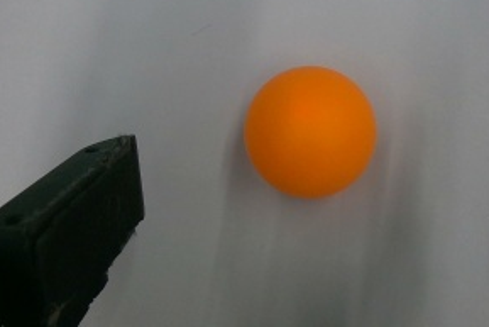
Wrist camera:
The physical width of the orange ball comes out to 3.9 centimetres.
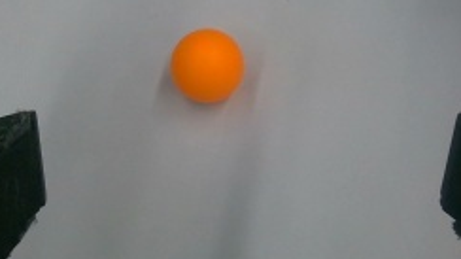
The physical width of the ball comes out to 3.9 centimetres.
